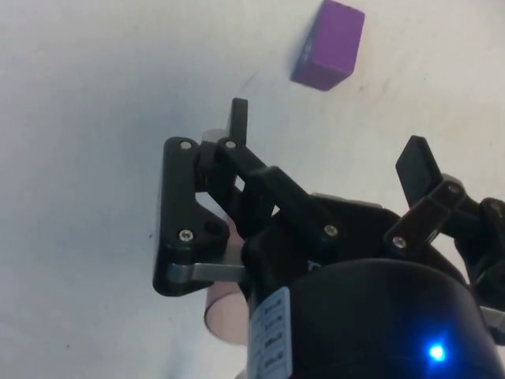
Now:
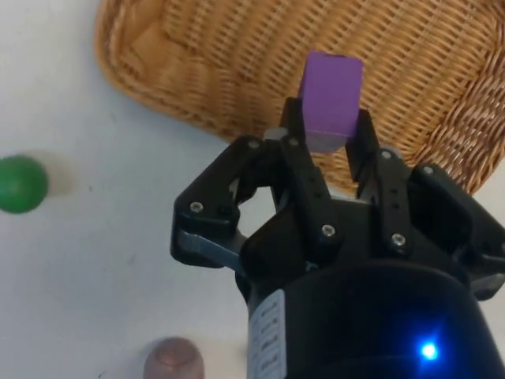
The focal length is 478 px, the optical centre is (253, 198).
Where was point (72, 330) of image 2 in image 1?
[137, 166]
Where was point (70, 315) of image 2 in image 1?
[142, 144]
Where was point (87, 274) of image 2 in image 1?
[183, 89]
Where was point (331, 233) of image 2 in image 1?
moved
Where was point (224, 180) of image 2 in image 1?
moved
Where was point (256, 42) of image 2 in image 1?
out of view
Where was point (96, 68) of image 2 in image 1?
out of view
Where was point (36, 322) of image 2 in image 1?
[96, 144]
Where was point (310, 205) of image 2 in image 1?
moved
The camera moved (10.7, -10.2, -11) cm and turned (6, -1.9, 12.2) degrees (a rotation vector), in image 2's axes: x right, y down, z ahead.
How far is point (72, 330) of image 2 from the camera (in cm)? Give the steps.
Match in image 1: (137, 166)
Lens distortion: small
Without the rotation = (137, 166) rotated by (-6, 1.9, -12.2) degrees = (155, 239)
Disparity in y = 239 − 330 = -91 px
Pixels from centre = 239 − 198 = 41 px
Depth = (focal length × move down − pixels from centre × move ahead) ÷ disparity = (478 × (-10.2) − 41 × (-11)) ÷ (-91) = (-4875.6 − (-451)) ÷ (-91) = -4424.6 ÷ (-91) = 48.6 cm
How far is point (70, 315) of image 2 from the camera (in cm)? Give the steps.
Match in image 1: (142, 144)
Lens distortion: small
Without the rotation = (142, 144) rotated by (-6, 1.9, -12.2) degrees = (155, 217)
Disparity in y = 217 − 315 = -98 px
Pixels from centre = 217 − 198 = 19 px
Depth = (focal length × move down − pixels from centre × move ahead) ÷ disparity = (478 × (-10.2) − 19 × (-11)) ÷ (-98) = (-4875.6 − (-209)) ÷ (-98) = -4666.6 ÷ (-98) = 47.6 cm
